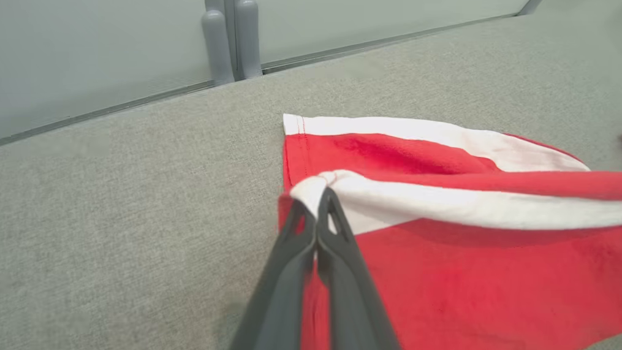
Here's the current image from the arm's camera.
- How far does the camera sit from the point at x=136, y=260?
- around 18.4 centimetres
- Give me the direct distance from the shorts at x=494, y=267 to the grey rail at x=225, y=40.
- around 52.0 centimetres
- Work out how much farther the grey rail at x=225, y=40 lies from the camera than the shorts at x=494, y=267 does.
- around 31.0 centimetres
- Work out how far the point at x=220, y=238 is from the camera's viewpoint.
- around 19.9 centimetres
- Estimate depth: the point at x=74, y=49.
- around 41.3 centimetres
